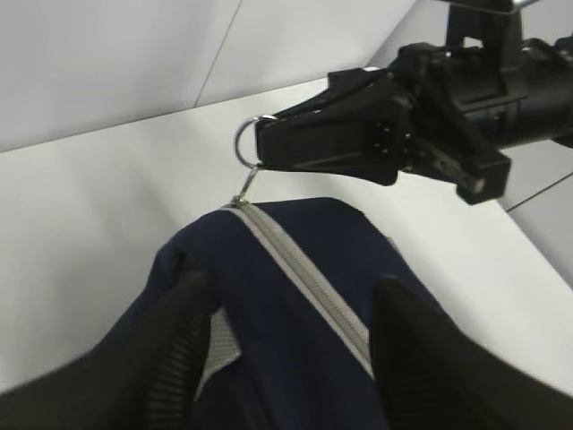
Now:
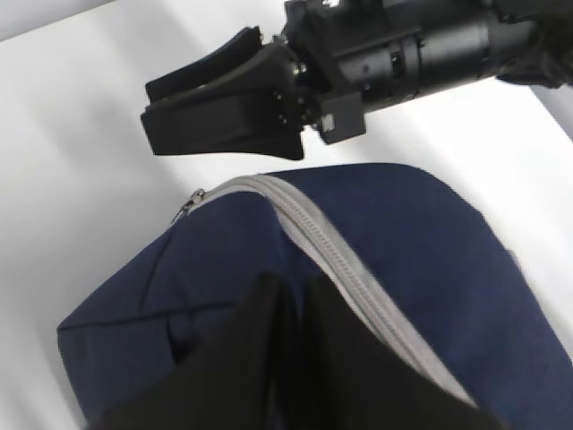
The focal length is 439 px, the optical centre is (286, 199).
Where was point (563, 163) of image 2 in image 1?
[544, 279]
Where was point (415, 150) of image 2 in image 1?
[404, 249]
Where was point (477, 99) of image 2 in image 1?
[459, 215]
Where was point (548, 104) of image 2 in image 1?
[526, 226]
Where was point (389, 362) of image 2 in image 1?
on the gripper
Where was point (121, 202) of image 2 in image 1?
[146, 261]
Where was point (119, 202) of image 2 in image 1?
[145, 260]
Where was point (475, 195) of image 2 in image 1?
[460, 296]
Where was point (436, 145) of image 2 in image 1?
[422, 248]
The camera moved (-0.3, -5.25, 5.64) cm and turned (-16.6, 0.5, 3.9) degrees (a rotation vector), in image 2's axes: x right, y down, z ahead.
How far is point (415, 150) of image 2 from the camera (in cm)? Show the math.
Same point in image 1: (404, 249)
Lens distortion: small
Corrected for the turn = (404, 249) rotated by (16.6, -0.5, -3.9) degrees = (400, 113)
Parallax in y = 113 - 150 = -37 px
Pixels from centre = 113 - 199 = -86 px
Depth = (focal length * move down - pixels from centre * move ahead) / parallax = (439 * (-5.25) - (-86) * 5.64) / (-37) = (-2304.75 - (-485.04)) / (-37) = -1819.71 / (-37) = 49.2 cm
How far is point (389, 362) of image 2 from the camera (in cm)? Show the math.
Same point in image 1: it moves with the camera, so can't triangulate
Depth by eye: about 7.6 cm
